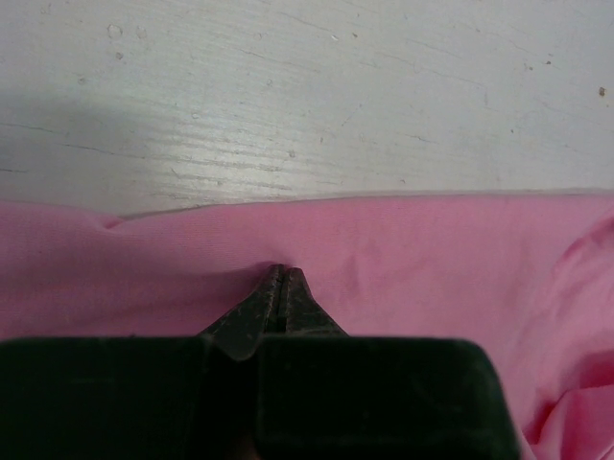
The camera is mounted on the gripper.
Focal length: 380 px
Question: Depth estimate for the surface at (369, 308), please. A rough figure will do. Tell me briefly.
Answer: The camera sees the surface at (369, 308) at a depth of 17 centimeters.

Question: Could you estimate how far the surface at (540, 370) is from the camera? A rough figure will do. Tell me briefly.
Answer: The surface at (540, 370) has a depth from the camera of 24 centimeters.

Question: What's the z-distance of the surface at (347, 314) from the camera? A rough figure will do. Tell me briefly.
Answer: In this image, the depth of the surface at (347, 314) is roughly 17 centimeters.

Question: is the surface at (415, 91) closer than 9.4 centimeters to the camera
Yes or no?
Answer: no

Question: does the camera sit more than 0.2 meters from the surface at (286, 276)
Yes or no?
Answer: no

